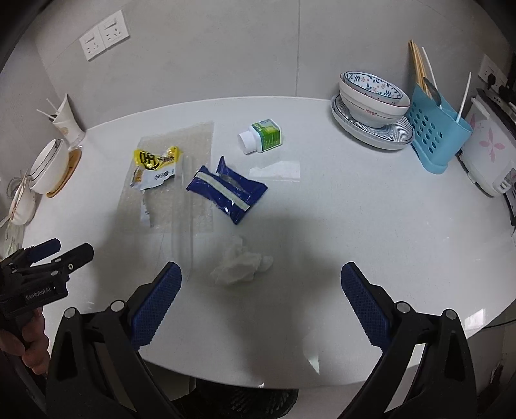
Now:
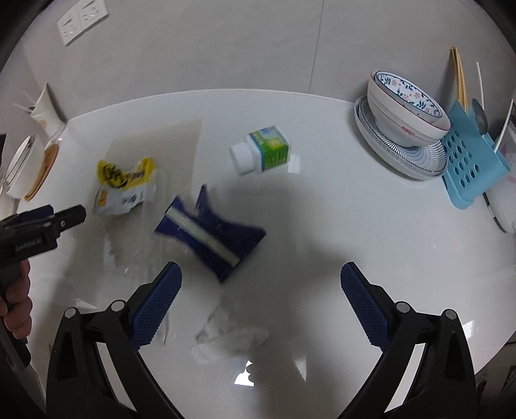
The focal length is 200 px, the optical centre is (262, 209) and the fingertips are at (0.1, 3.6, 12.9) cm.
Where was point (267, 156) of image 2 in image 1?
[265, 138]
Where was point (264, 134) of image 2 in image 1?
[262, 124]
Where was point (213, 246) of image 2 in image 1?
[230, 197]
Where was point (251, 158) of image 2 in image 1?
[254, 141]
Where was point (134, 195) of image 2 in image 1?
[166, 171]
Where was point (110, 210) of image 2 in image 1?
[146, 184]
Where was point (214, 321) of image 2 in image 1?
[231, 247]
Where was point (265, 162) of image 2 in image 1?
[264, 144]
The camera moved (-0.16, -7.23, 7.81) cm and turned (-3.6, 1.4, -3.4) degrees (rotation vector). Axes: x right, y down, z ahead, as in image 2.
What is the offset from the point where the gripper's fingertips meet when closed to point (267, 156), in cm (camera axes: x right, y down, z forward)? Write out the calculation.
In image 1: (265, 138)
Lens distortion: too large to triangulate
Estimated depth ≈ 21.9 cm
Right of the camera ≈ 0.5 cm
Down from the camera ≈ -6.0 cm
Offset = (right, down, depth) − fingertips = (0.5, -6.0, 21.9) − (0.1, 3.6, 12.9) = (0.4, -9.6, 9.0) cm
Between the fingers? no
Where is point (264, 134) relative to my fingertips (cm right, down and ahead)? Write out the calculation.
In image 1: (262, 124)
Lens distortion: too large to triangulate
Estimated depth ≈ 22.1 cm
Right of the camera ≈ 0.2 cm
Down from the camera ≈ -8.8 cm
Offset = (right, down, depth) − fingertips = (0.2, -8.8, 22.1) − (0.1, 3.6, 12.9) = (0.1, -12.4, 9.2) cm
Between the fingers? no
